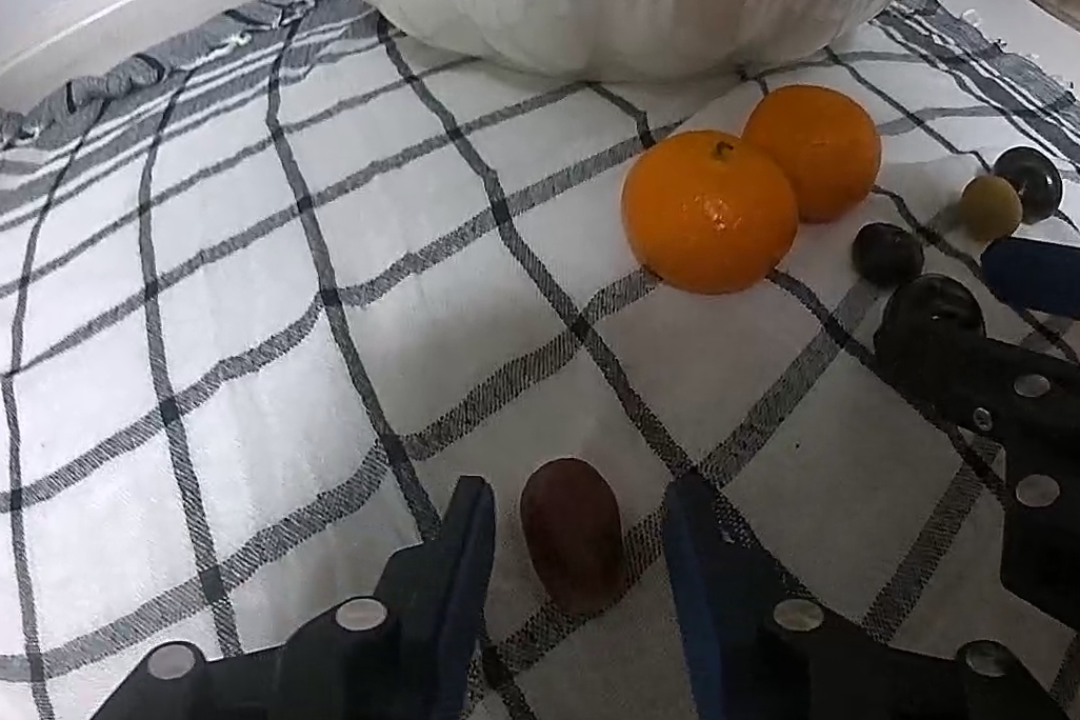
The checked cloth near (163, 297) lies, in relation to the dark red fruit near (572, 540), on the left side of it in the image.
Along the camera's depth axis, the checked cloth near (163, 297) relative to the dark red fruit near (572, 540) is farther.
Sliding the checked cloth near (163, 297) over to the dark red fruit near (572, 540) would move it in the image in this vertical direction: down.
